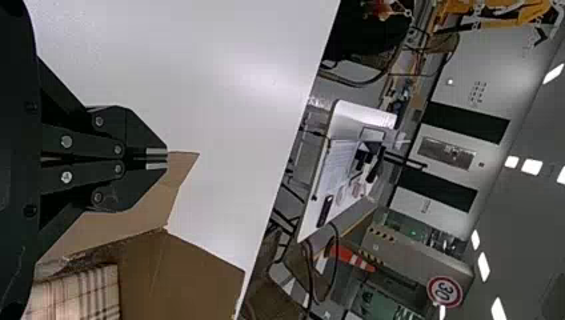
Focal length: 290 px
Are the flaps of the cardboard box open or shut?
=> open
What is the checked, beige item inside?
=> The checked, beige item is inside the cardboard box.
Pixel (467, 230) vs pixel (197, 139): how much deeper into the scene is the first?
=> Approx. 767.2 centimeters.
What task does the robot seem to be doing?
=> packing or unpacking a box
